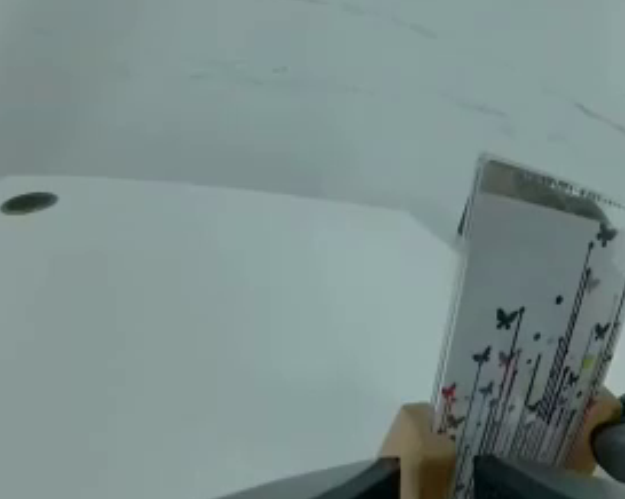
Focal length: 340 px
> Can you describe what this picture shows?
A gripper holds a flat, clear-edged item decorated with butterflies and vertical lines, in front of a large plain pale surface with a dark oval hole or spot at the left.
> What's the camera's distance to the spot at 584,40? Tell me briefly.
59.3 cm, roughly.
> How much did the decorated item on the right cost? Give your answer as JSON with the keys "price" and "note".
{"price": null, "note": "The price can't be told from the photo."}
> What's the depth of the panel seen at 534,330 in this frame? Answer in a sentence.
The depth is 9.0 cm.
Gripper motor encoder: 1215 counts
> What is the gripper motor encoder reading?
1215 counts
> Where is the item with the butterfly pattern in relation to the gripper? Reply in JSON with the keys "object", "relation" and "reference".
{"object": "item with butterfly pattern", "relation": "held in", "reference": "gripper"}
